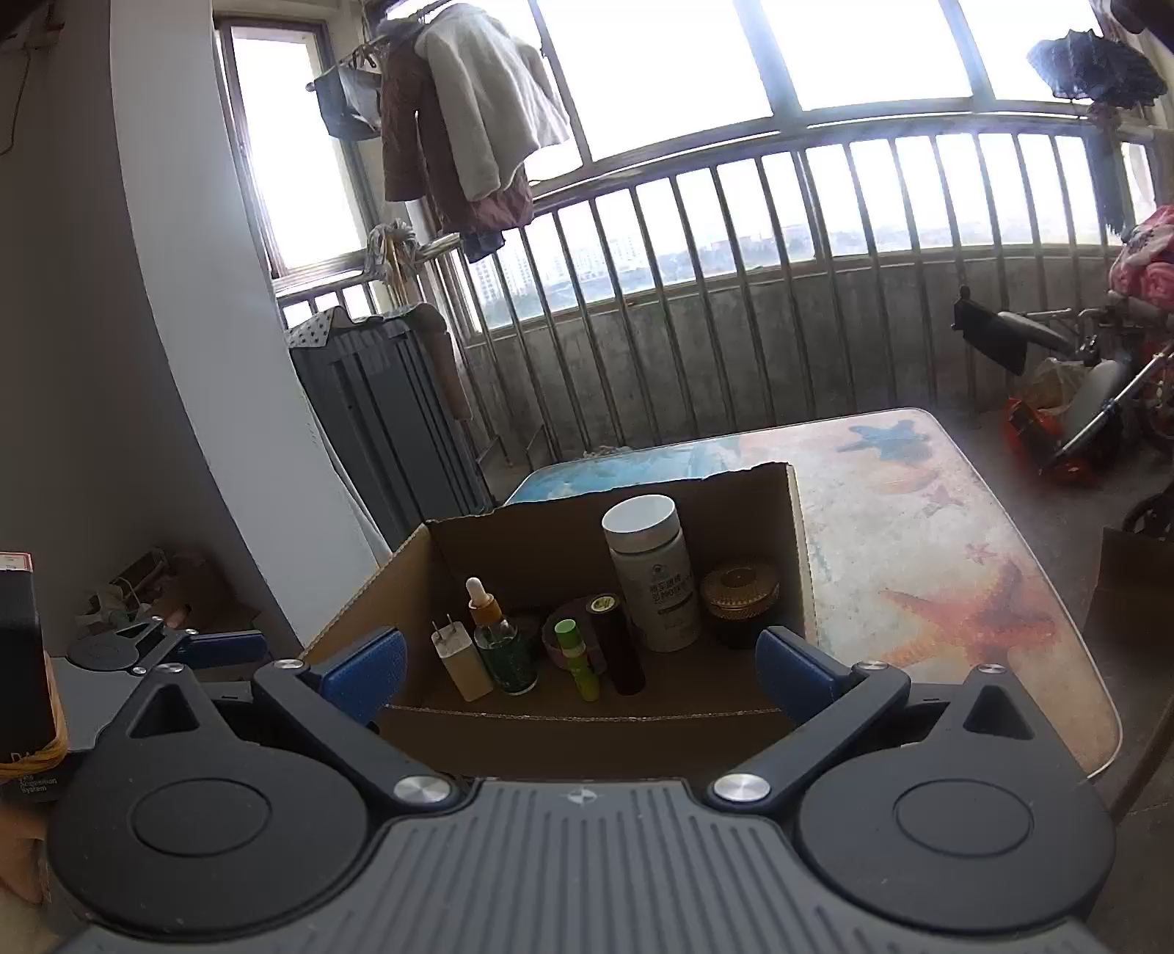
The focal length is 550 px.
How wide does the white jar @ (654, 573) measure, in cm? Round it.

5

How far apart are the white jar @ (654, 573) and the gold lid @ (738, 595) in real space, point to point, in cm? Round it.

6

I'd like the real length of the white jar @ (654, 573), please. (in cm) Round it.

12

How far off is the black tube @ (621, 643) from the green dropper bottle @ (503, 646), in cm? Round it.

9

What's the 3D distance the white plug adapter @ (461, 665) to the small green tube @ (577, 657), in cm? Round it.

10

